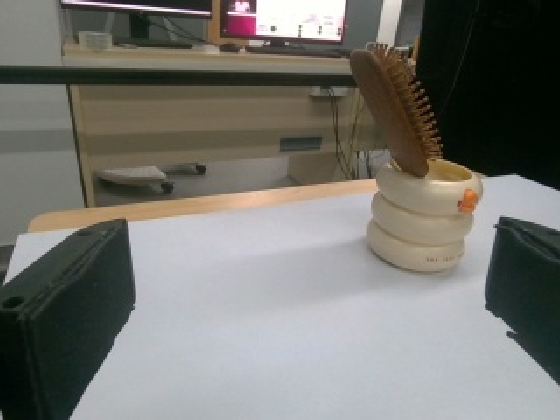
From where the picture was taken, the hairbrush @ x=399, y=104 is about 32 centimeters away.
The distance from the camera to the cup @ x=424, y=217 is 37 centimeters.
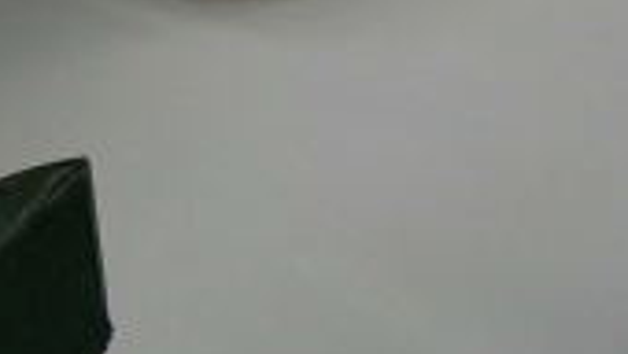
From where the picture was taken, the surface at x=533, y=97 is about 24 centimeters away.
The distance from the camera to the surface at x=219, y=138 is 25 centimeters.
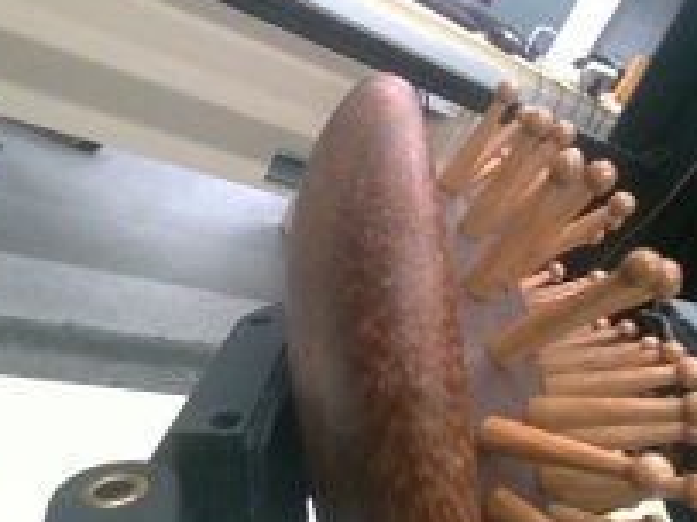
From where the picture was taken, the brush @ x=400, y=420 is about 7 centimeters away.
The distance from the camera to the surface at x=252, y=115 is 135 centimeters.
